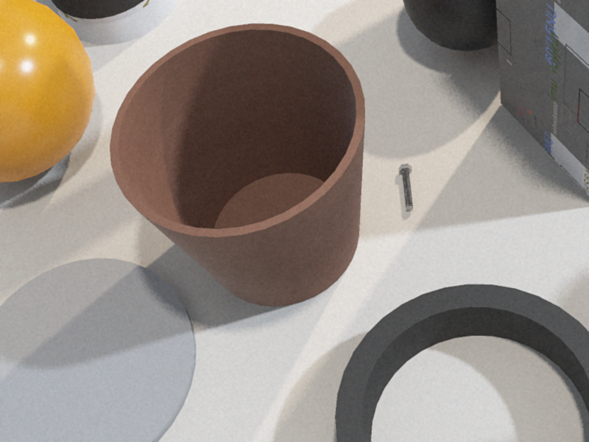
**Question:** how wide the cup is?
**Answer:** The cup is roughly 8.7 centimetres across.

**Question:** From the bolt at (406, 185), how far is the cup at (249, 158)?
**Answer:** As the crow flies, the bolt at (406, 185) to the cup at (249, 158) is 6.5 centimetres.

